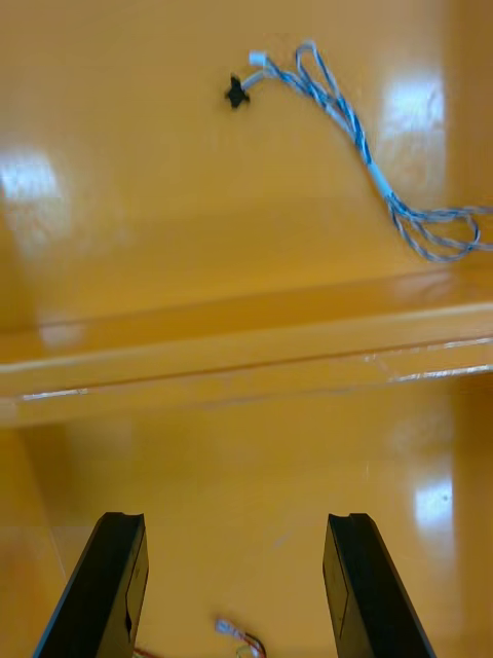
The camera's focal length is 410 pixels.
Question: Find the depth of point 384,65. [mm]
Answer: 204

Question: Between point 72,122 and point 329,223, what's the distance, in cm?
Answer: 15.0

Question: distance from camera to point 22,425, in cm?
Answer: 19.0

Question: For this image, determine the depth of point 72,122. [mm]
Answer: 217

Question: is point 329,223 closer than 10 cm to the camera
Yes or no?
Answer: No

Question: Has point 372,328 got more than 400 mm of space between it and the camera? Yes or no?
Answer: No

